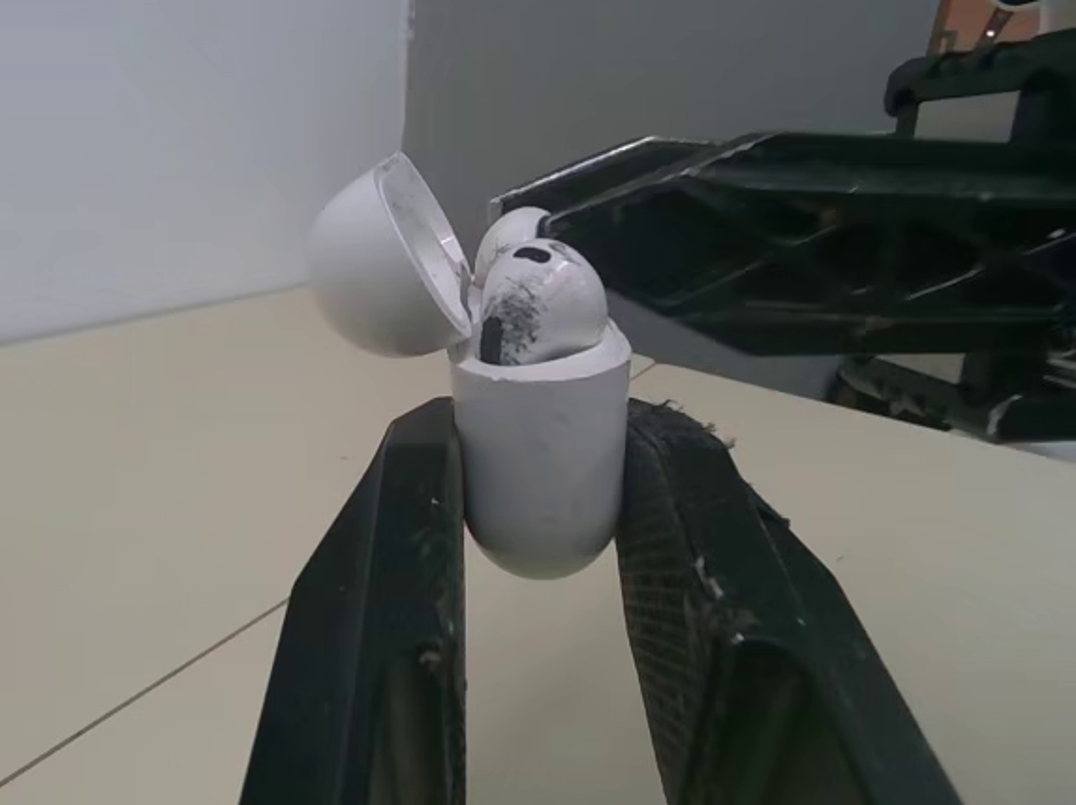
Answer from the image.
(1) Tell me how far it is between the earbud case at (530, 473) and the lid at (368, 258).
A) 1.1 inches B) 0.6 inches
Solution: A
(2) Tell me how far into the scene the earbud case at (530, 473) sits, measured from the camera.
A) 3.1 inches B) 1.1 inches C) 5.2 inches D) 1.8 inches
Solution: A
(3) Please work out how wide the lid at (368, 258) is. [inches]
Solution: 0.7 inches
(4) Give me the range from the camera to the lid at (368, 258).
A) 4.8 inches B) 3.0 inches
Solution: B
